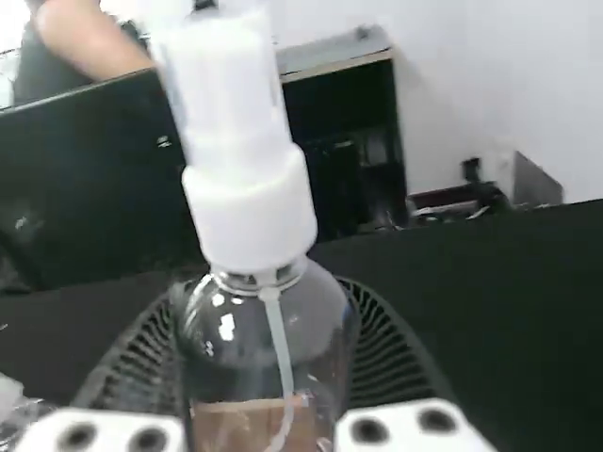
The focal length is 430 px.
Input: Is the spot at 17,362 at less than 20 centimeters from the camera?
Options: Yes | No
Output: No
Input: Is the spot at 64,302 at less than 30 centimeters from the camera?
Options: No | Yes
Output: No
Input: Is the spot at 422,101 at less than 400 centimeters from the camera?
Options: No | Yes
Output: Yes
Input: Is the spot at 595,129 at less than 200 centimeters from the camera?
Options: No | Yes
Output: Yes
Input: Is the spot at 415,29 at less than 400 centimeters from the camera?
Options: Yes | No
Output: Yes
